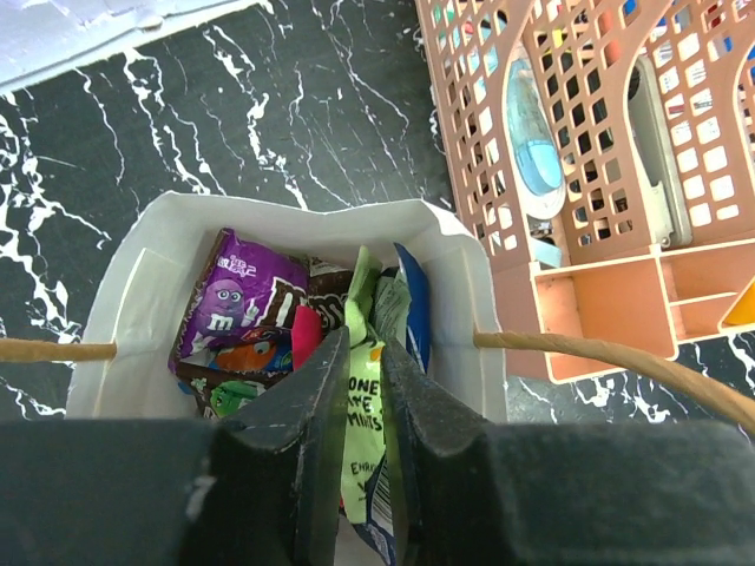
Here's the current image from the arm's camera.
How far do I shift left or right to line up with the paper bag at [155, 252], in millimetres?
Should be 61 millimetres left.
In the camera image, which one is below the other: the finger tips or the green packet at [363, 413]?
The green packet at [363, 413] appears below the finger tips in the camera image.
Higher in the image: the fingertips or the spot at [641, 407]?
The fingertips are higher in the image.
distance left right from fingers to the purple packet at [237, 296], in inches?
1.9 inches left to line up with the purple packet at [237, 296].
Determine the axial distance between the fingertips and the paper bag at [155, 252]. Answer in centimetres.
1.2 centimetres forward.
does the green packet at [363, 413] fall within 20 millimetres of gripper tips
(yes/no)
no
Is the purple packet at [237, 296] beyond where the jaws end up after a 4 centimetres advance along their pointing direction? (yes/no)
no
